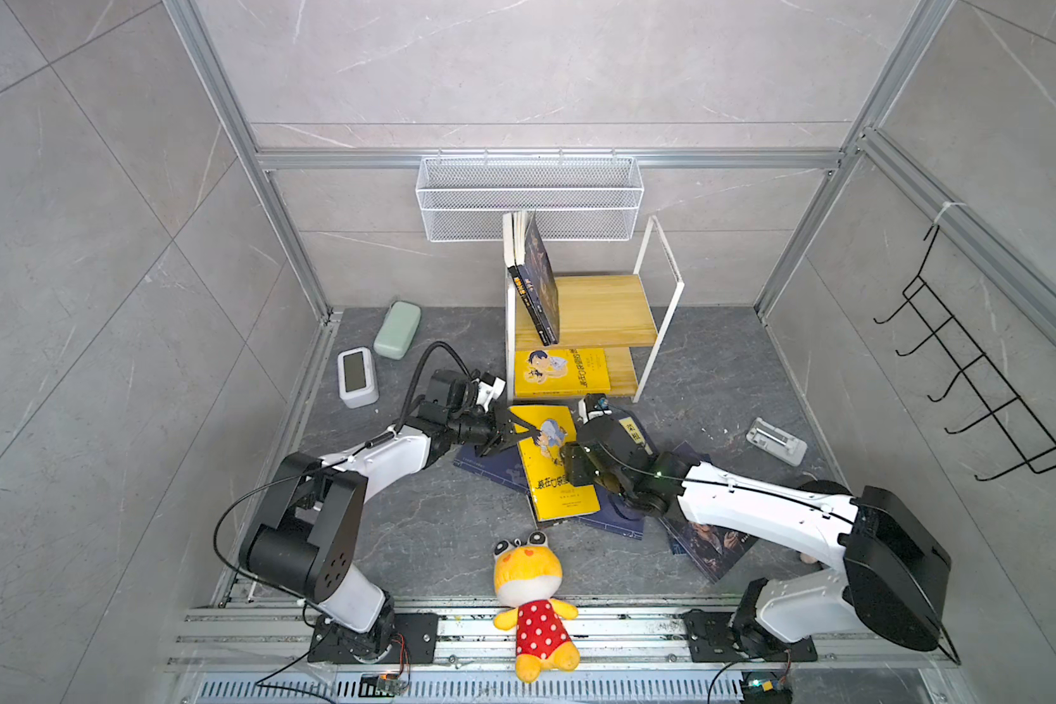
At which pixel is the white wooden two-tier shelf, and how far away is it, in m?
(611, 313), 0.936 m
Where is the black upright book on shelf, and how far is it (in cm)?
(525, 244), 76.3 cm
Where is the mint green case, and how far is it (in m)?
(396, 332), 1.154 m
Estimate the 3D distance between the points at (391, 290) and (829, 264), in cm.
105.4
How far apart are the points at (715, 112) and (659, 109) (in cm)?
11.2
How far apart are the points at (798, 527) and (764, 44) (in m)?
0.810
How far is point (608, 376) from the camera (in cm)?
104.1
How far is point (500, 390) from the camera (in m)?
0.864
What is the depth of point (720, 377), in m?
1.099
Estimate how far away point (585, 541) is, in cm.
85.4
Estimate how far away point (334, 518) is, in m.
0.458
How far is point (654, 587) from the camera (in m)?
0.807
